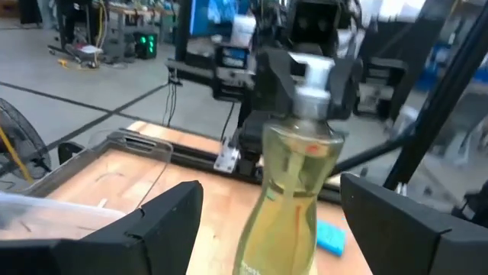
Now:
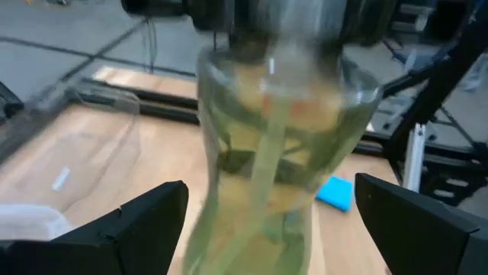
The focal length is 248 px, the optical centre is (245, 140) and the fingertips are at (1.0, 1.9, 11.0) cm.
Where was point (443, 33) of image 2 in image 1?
[384, 114]
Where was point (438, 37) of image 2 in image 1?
[383, 116]
